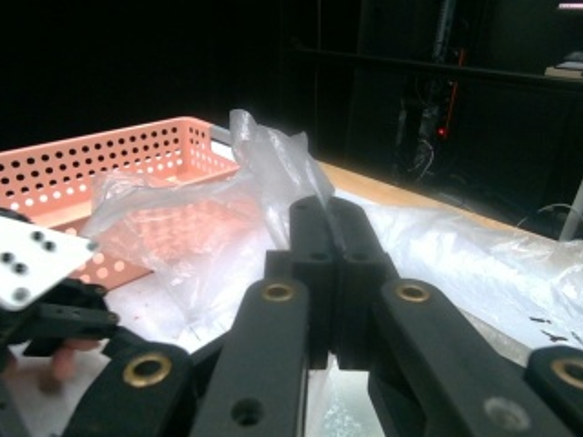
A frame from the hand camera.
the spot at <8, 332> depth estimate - 20.5 centimeters.
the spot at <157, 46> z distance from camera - 120.7 centimeters.
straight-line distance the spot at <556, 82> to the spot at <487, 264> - 75.4 centimeters.
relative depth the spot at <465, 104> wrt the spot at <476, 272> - 146.5 centimeters.
